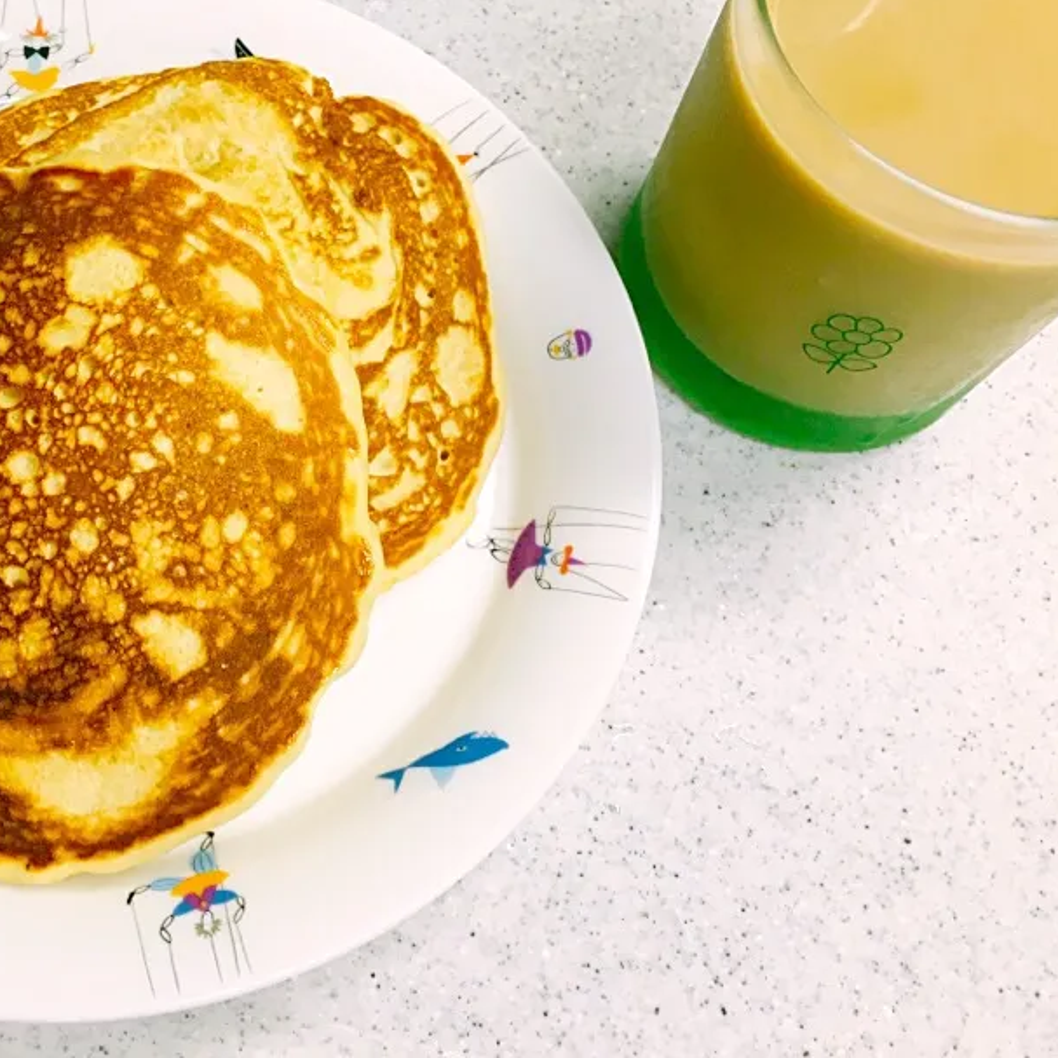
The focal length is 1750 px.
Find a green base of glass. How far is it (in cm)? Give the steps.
Pixel: (736, 393)
Opposite edges: (614, 257), (882, 445)
Apparent span = sqrt((882 - 614)**2 + (445 - 257)**2) = 327 px
Physical span ~ 6.2 cm
Depth = focal length * physical span / apparent span = 1750 * 6.2 / 327 = 33.2 cm
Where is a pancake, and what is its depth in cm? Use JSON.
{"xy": [21, 515], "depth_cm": 28.7}
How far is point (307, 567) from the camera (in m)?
0.292
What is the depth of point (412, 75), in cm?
33.9
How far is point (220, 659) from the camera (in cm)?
28.8
